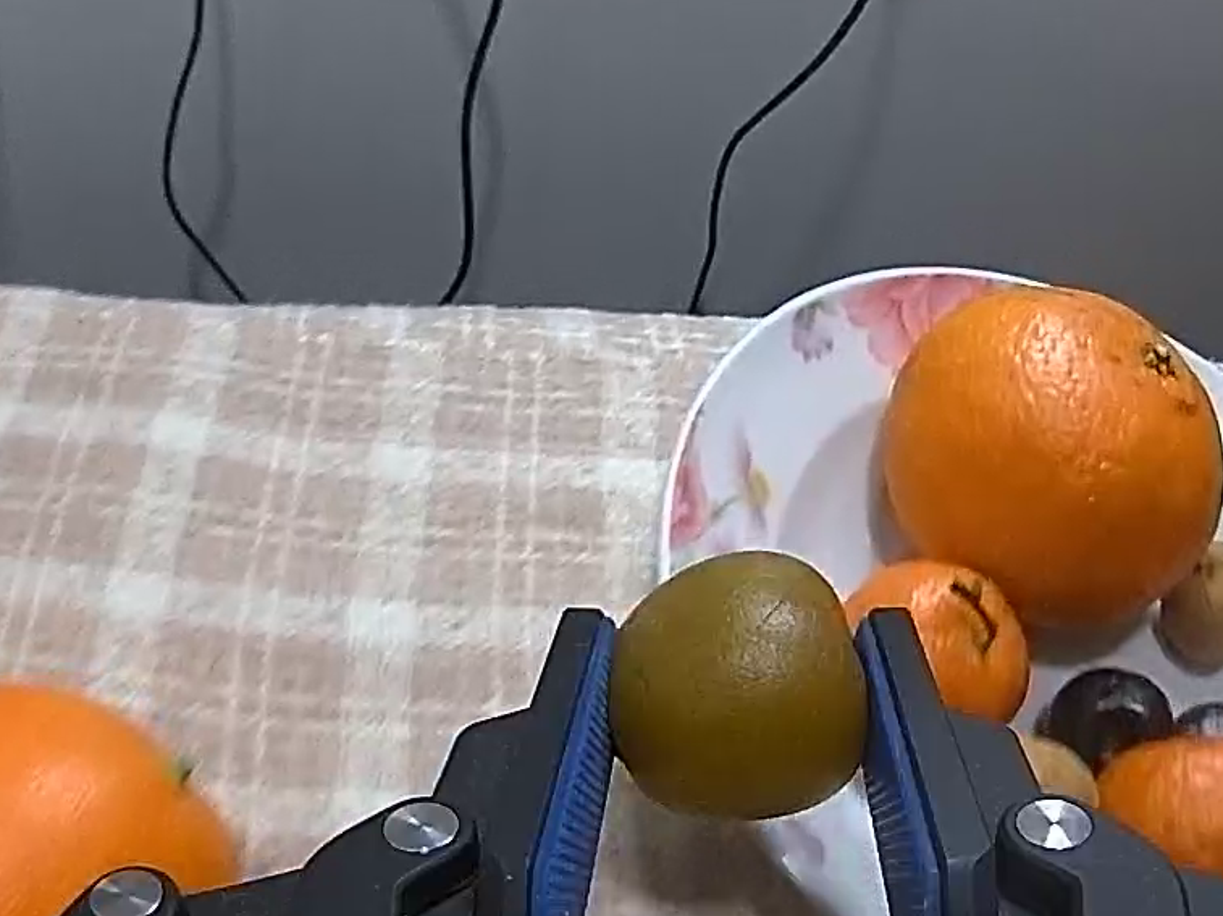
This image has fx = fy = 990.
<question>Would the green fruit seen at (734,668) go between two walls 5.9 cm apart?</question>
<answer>yes</answer>
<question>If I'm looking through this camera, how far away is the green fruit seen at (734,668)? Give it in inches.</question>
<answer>~4.0 in</answer>
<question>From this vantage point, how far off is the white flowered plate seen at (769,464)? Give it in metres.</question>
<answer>~0.192 m</answer>
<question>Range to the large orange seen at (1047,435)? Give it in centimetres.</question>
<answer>~17.0 cm</answer>
